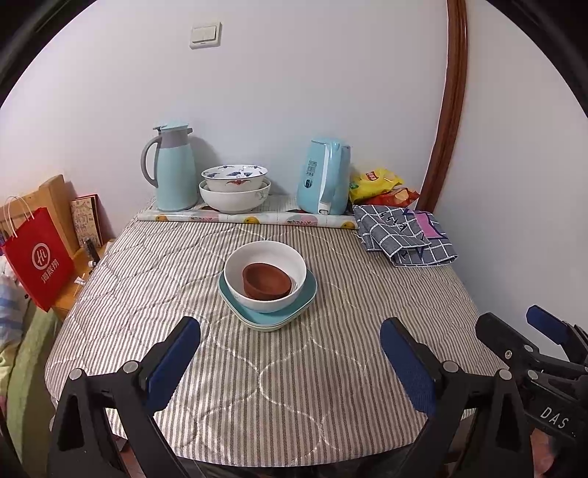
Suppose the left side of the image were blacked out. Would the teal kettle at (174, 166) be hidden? Yes
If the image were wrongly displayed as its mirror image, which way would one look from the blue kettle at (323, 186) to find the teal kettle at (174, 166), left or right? Right
